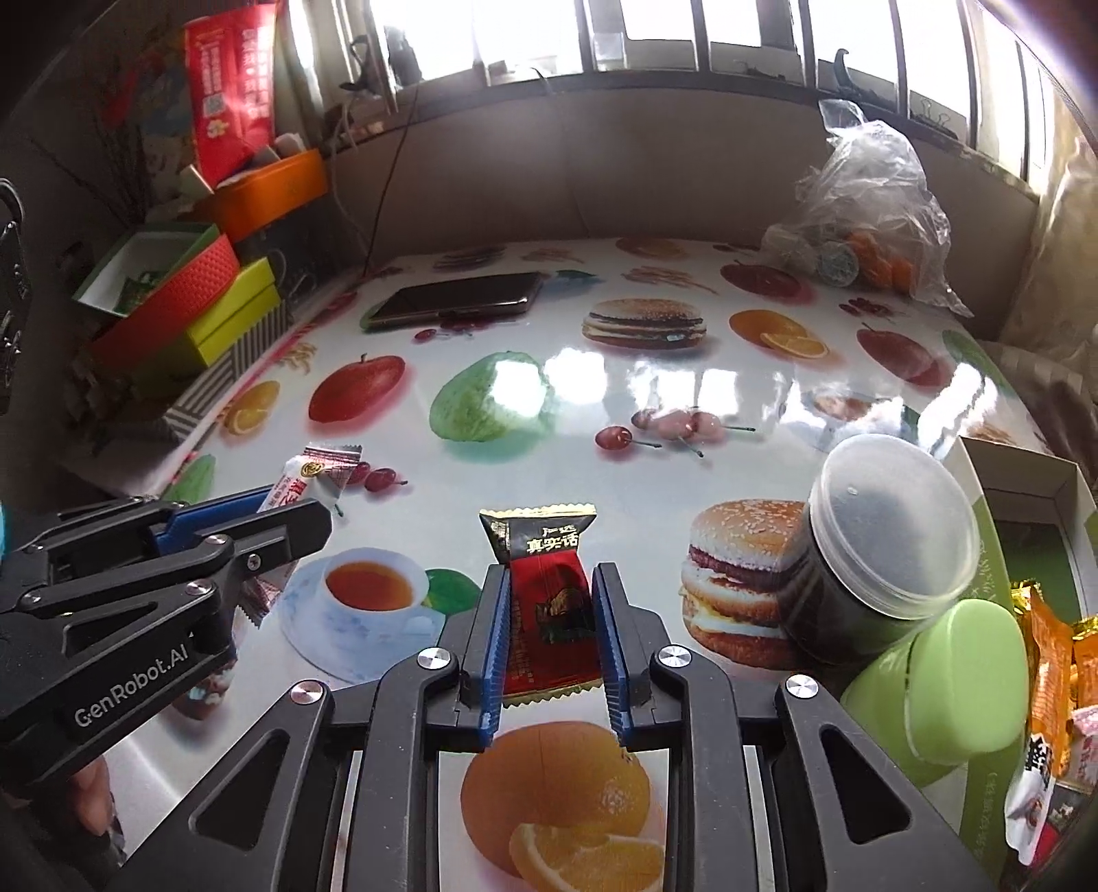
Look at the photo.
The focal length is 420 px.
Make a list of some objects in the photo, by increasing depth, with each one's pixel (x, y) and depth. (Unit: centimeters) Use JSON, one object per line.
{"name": "orange plastic container", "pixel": [240, 208], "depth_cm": 33.9}
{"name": "black smartphone", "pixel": [497, 296], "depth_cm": 34.6}

